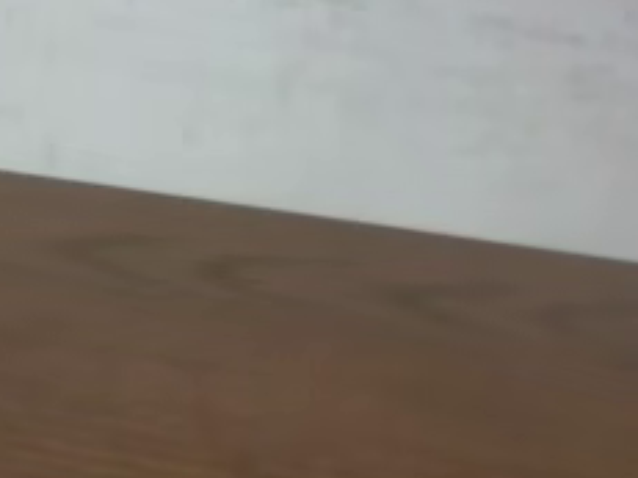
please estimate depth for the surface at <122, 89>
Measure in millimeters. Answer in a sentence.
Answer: It's 578mm away.
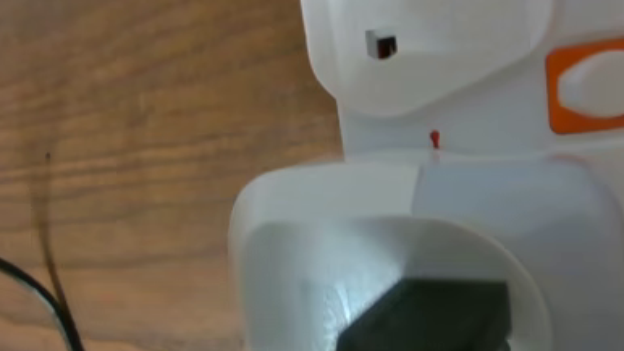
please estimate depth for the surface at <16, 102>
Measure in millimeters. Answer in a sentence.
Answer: It's 201mm away.
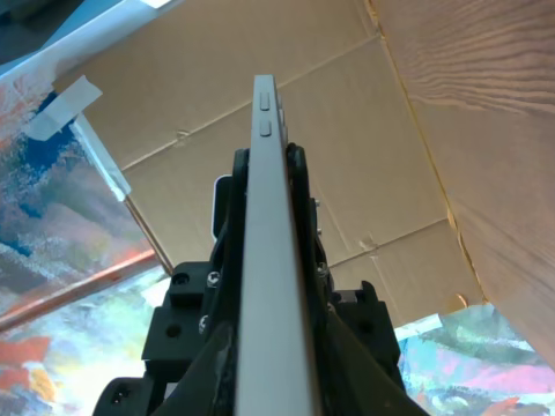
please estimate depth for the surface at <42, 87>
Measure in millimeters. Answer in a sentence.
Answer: It's 728mm away.
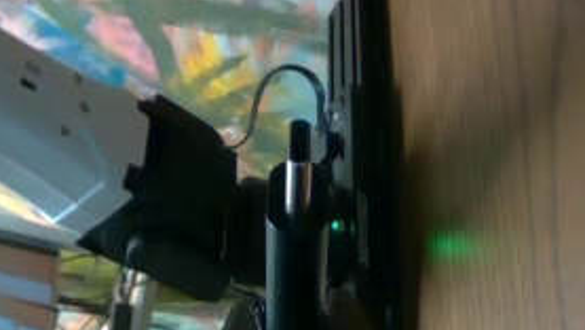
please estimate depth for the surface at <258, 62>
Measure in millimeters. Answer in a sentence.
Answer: It's 1214mm away.
